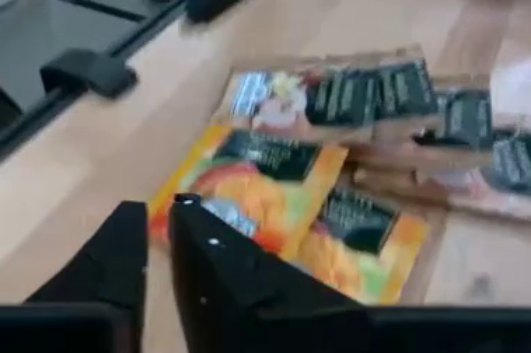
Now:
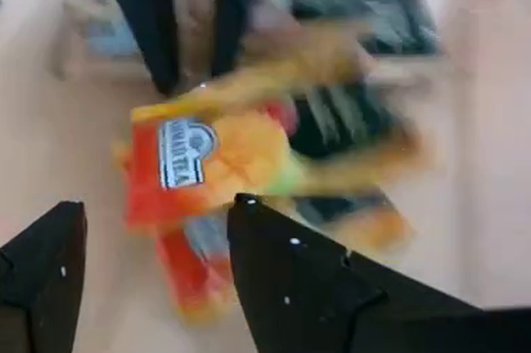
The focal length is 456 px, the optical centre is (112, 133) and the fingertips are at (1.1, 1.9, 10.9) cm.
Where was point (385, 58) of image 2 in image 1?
[510, 193]
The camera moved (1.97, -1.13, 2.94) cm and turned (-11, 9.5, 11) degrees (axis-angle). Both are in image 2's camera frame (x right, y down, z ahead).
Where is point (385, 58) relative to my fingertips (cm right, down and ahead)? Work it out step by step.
In image 1: (510, 193)
Lens distortion: small, but the shift is too small to rely on once the turn is undone
Depth by eye ≈ 17.4 cm
Right of the camera = (x - centre x) * depth / focal length = (385 - 112) * 17.4 / 456 = 10.4 cm
Down from the camera = (y - centre y) * depth / focal length = (58 - 133) * 17.4 / 456 = -2.9 cm
From the fingertips = (right, down, depth) - fingertips = (10.4, -2.9, 17.4) - (1.1, 1.9, 10.9) = (9.3, -4.8, 6.5) cm
Between the fingers? no
